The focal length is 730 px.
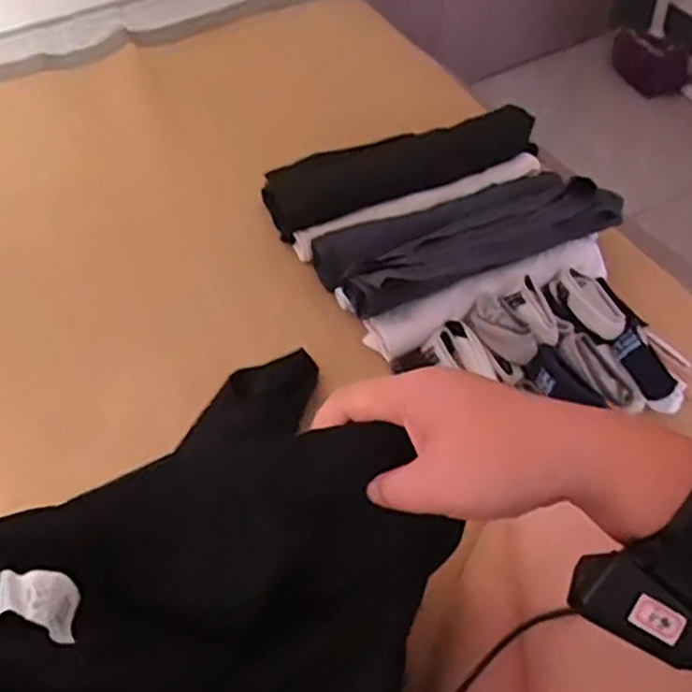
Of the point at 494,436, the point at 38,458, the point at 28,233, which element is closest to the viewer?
the point at 494,436

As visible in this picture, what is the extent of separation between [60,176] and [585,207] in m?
0.643

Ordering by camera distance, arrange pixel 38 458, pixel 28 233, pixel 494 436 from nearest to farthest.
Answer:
pixel 494 436
pixel 38 458
pixel 28 233

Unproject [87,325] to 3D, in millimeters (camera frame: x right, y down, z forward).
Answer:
(-306, -24, 857)

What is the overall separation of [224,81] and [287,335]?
0.431m

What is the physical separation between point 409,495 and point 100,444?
509mm

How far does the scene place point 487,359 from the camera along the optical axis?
0.765 m

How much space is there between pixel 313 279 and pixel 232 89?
349 millimetres

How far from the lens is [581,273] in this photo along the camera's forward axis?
797mm

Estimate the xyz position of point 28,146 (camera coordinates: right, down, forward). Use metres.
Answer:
(-0.411, -0.259, 0.939)

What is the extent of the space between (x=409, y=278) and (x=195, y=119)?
1.442 ft

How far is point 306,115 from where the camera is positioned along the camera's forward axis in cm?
98.2

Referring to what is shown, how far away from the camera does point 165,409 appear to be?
31.75 inches

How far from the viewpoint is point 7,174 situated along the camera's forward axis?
0.910 metres

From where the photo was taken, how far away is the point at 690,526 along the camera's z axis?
0.333 m

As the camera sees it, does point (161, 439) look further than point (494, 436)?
Yes

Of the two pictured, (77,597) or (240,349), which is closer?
(77,597)

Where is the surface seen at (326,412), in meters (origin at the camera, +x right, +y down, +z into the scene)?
(-0.011, 0.037, 0.401)

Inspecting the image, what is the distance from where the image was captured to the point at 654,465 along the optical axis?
34.2 centimetres

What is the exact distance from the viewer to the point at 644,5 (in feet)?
5.345

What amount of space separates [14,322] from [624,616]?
0.736 metres

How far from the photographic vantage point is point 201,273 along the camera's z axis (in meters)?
0.883

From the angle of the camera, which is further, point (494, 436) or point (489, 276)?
point (489, 276)
